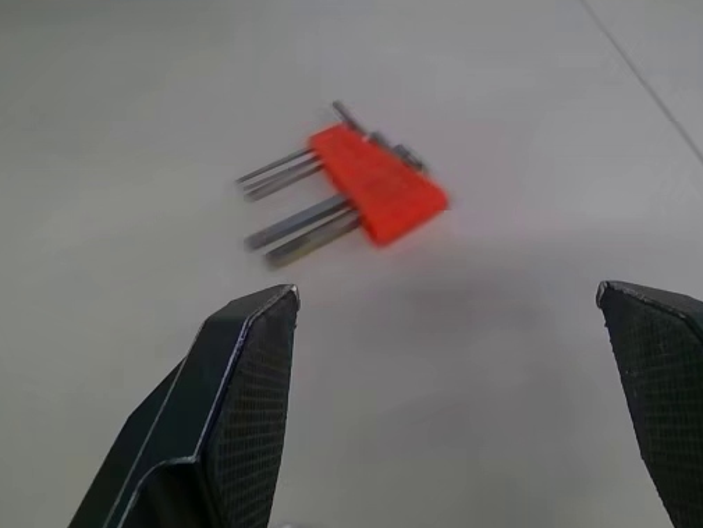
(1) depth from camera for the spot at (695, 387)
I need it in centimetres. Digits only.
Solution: 6.9
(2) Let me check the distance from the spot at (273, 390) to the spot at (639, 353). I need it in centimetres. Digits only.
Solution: 5.8
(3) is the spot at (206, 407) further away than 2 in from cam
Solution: Yes
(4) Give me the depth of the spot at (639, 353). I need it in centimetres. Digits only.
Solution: 8.6
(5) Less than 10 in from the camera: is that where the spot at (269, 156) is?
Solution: Yes
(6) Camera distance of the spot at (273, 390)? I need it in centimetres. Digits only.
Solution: 8.3
